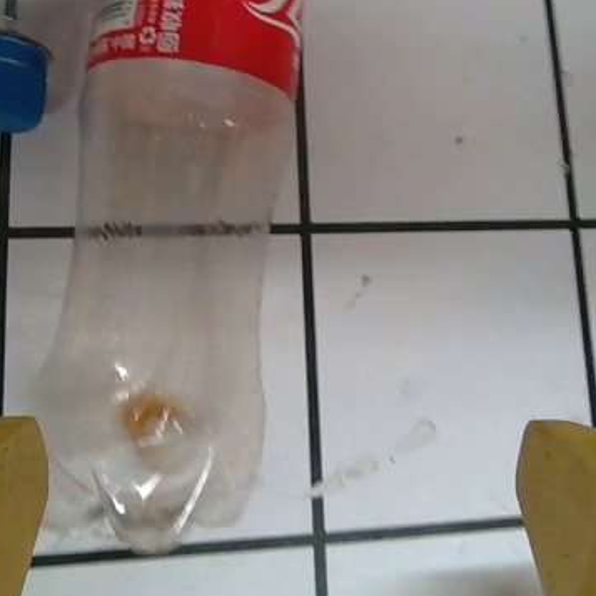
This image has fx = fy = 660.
[request] How far is the red-labelled bottle seen at (186, 192) beyond where the jaws currently end, along the gripper axis? Give it in millimeters. Return JSON.
[reply] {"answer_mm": 102}
[request] Determine if the red-labelled bottle seen at (186, 192) is positioned left of the end effector. Return JSON.
[reply] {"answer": true}
